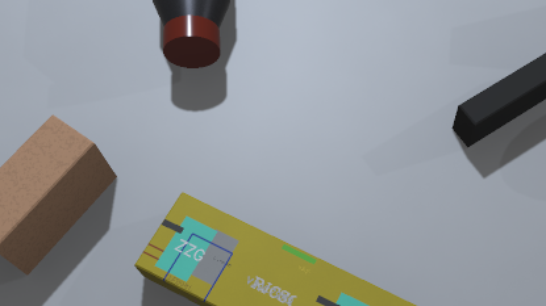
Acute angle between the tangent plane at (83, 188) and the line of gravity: 0 deg
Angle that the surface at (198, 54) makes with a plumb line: 0 deg
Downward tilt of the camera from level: 63 deg
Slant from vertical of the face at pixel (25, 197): 90 deg
